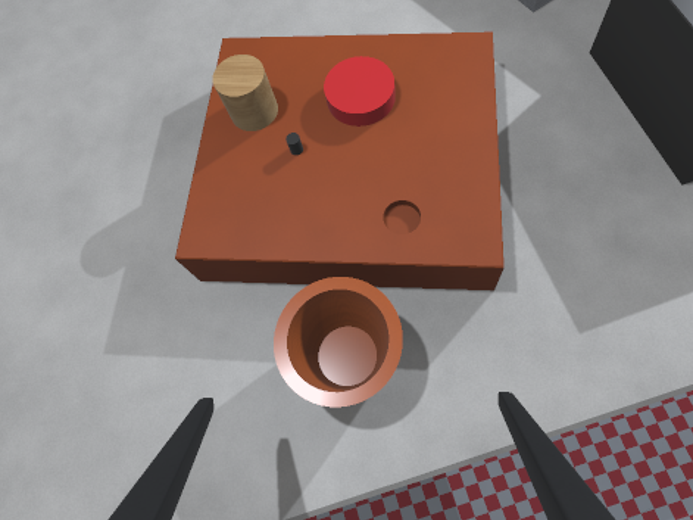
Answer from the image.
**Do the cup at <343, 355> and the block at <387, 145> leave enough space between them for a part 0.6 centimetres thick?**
Yes.

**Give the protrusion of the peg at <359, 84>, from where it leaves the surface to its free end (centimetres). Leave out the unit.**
0.9

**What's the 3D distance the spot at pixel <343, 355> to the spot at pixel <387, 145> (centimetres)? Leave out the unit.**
9.0

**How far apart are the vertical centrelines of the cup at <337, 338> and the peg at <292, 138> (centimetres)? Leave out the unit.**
8.7

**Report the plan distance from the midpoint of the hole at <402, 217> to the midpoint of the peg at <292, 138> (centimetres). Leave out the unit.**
5.6

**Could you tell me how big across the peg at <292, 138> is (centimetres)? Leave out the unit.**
0.6

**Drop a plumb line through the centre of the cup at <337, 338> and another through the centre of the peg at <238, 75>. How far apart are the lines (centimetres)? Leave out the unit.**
11.4

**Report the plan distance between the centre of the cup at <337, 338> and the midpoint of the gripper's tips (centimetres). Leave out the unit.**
2.5

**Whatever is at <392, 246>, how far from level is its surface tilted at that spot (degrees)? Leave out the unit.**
0

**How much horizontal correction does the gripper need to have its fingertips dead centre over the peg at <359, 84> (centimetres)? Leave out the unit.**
13.4

